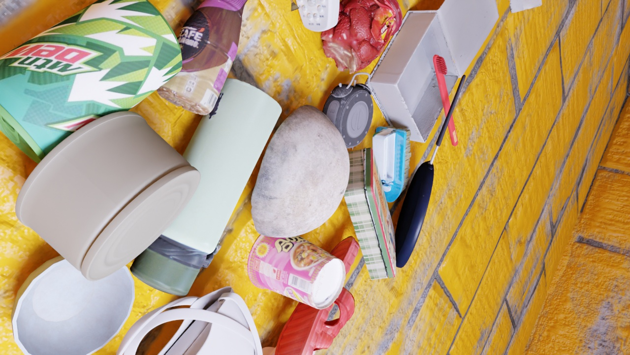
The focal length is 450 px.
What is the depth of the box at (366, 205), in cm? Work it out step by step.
Opposite edges: (351, 151), (388, 277)
True size parallel to the image plane: about 21.4 cm
Apparent size = sqrt((388 - 351)^2 + (277 - 151)^2) = 131 px
Distance = focal length * true size / apparent size = 450 * 21.4 / 131 = 73.5 cm
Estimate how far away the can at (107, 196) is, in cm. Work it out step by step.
Opposite edges: (160, 136), (52, 248)
True size parallel to the image plane: about 13.1 cm
Apparent size = sqrt((160 - 52)^2 + (248 - 136)^2) = 156 px
Distance = focal length * true size / apparent size = 450 * 13.1 / 156 = 37.8 cm
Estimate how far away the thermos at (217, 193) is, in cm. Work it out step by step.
Opposite edges: (254, 86), (158, 290)
True size parallel to the image plane: about 24.5 cm
Apparent size = sqrt((254 - 158)^2 + (290 - 86)^2) = 225 px
Distance = focal length * true size / apparent size = 450 * 24.5 / 225 = 49.0 cm
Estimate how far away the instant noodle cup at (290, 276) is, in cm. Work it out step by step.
Opposite edges: (250, 252), (343, 286)
True size parallel to the image plane: about 13.7 cm
Apparent size = sqrt((343 - 250)^2 + (286 - 252)^2) = 99 px
Distance = focal length * true size / apparent size = 450 * 13.7 / 99 = 62.3 cm
